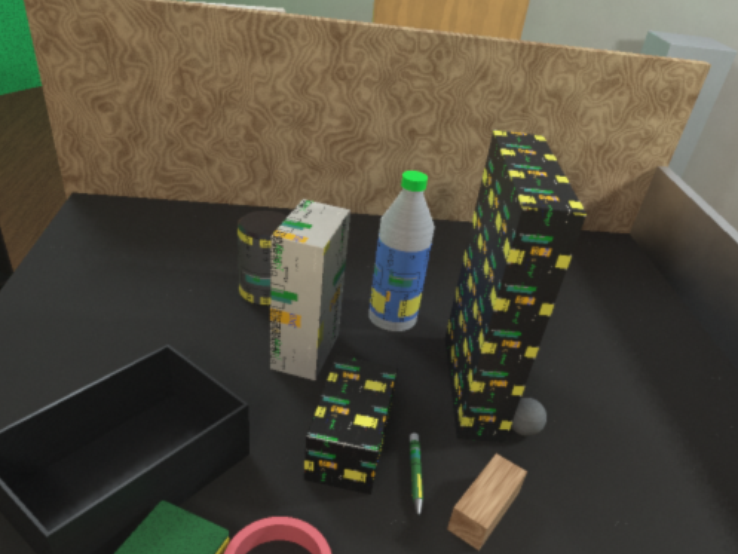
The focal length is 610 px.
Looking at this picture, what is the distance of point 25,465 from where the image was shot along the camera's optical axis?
0.556 metres

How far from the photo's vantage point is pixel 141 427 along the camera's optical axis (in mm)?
631

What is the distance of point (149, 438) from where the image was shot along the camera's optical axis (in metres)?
0.618

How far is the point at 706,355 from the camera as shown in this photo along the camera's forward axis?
84.7 cm

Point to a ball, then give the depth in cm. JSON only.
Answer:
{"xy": [529, 418], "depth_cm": 65.5}

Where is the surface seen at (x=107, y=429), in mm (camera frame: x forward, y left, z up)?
(618, 267, -157)

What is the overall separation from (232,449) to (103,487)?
0.122 m

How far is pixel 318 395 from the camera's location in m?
0.700

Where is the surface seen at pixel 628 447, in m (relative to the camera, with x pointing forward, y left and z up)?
(0.680, -0.299, -0.197)

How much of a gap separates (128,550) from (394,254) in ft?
1.428

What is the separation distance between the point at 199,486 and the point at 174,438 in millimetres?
71

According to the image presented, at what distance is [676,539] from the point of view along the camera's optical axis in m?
0.580

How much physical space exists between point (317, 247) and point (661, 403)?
1.575ft

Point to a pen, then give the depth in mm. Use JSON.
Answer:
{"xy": [416, 473], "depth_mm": 606}

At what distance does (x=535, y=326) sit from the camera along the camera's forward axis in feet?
1.894

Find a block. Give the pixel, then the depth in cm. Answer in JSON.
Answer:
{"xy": [486, 501], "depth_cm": 55.6}

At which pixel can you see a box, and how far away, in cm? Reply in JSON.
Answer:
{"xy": [349, 425], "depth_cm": 57.8}

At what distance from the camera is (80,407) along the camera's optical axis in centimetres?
57.9
